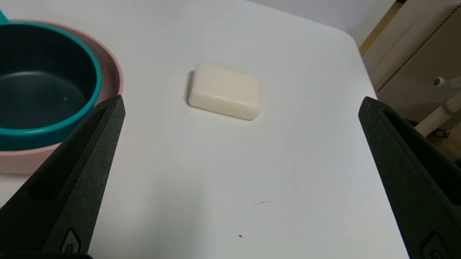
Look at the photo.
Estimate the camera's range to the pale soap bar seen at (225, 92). Maybe 36.2 centimetres.
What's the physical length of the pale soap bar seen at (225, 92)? Estimated 8.3 centimetres.
